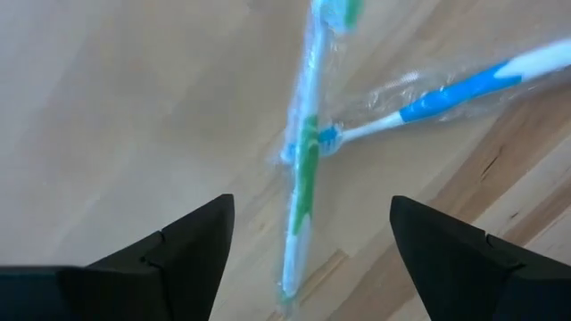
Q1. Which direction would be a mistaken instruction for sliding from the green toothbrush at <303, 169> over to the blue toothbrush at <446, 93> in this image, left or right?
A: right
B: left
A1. B

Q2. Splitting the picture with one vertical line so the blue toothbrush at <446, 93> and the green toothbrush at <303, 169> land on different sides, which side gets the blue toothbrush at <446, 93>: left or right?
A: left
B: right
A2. B

